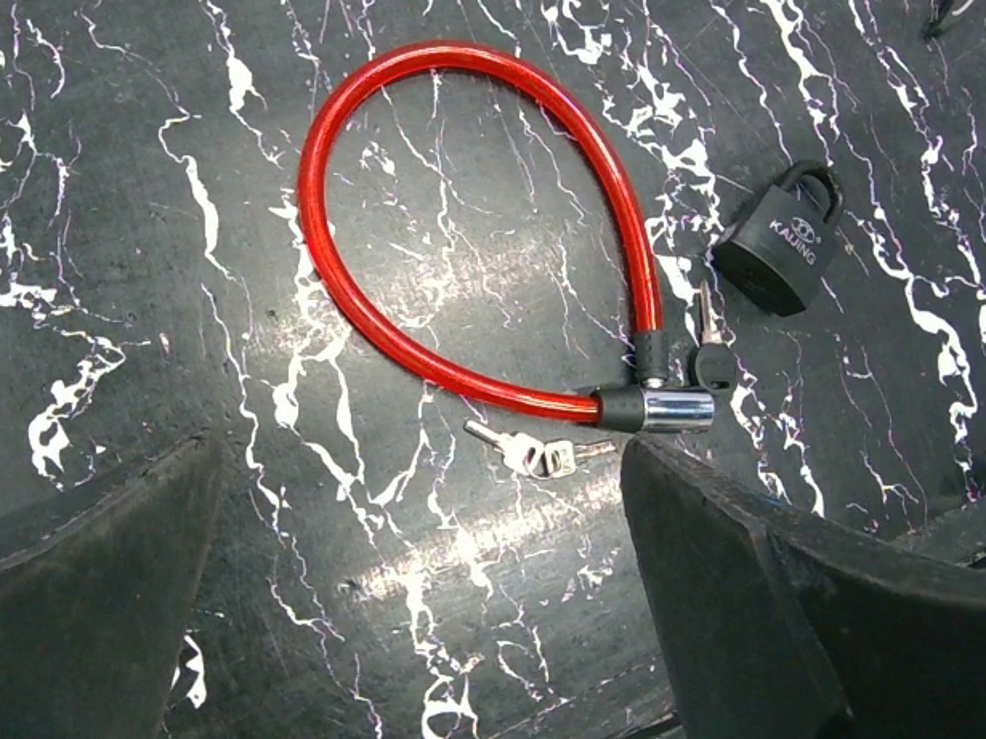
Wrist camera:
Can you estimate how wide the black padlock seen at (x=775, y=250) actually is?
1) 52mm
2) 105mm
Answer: 1
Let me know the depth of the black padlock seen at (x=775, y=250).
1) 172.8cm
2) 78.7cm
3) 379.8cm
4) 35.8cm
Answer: 4
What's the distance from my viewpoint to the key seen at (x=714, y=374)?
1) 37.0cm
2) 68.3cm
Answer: 1
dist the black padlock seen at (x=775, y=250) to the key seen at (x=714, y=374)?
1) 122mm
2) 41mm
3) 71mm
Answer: 3
